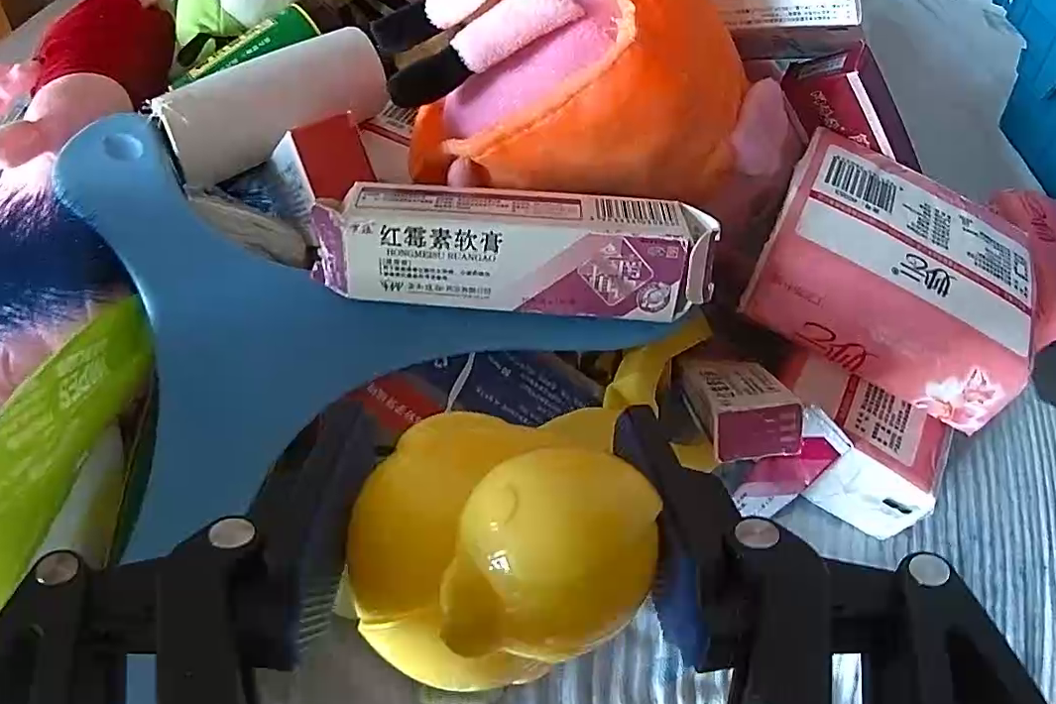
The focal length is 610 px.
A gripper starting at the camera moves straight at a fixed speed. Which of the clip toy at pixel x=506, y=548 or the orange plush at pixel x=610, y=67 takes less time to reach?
the clip toy

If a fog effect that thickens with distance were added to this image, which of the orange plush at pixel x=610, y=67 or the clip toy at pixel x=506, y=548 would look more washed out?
the orange plush

